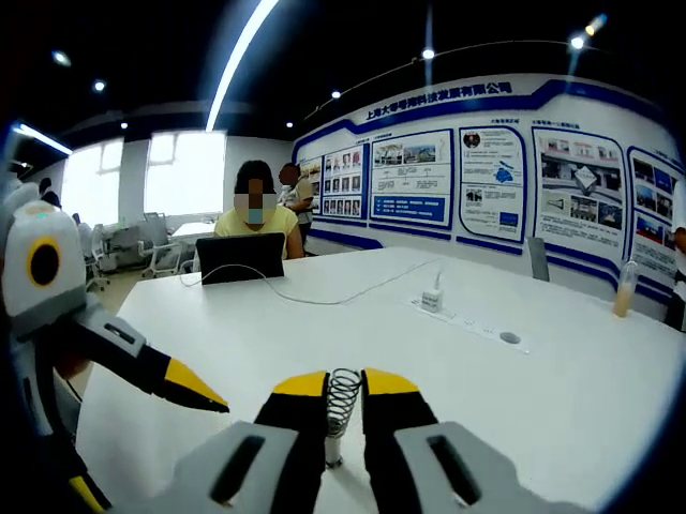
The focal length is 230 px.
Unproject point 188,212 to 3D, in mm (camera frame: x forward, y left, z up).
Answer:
(3582, 3142, 1037)

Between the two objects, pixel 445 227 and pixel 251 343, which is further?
pixel 445 227

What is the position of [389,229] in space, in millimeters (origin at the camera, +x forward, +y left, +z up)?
(2762, -537, 439)

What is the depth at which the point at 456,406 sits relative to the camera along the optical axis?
0.597 ft

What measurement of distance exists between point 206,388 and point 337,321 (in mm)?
273

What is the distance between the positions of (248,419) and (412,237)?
8.337ft

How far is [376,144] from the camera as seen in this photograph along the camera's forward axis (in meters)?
2.65

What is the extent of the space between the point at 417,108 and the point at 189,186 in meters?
4.19

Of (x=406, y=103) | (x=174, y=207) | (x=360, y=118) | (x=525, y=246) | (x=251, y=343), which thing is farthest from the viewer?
(x=174, y=207)

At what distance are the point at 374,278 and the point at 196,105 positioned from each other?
4.66 metres

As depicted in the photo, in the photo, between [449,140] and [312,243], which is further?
[312,243]

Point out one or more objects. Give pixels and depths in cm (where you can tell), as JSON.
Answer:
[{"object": "person", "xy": [255, 220]}, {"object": "wall", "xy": [504, 182], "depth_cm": 154.9}, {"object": "spring", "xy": [341, 407]}, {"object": "laptop", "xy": [241, 258], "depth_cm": 53.4}]

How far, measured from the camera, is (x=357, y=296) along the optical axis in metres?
0.49

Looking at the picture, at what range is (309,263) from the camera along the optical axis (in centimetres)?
73.4

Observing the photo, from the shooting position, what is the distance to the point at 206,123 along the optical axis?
323.2 cm

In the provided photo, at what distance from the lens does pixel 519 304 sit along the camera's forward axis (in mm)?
437

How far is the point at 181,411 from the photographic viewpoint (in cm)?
14.2

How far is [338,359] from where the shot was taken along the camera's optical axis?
0.27 metres
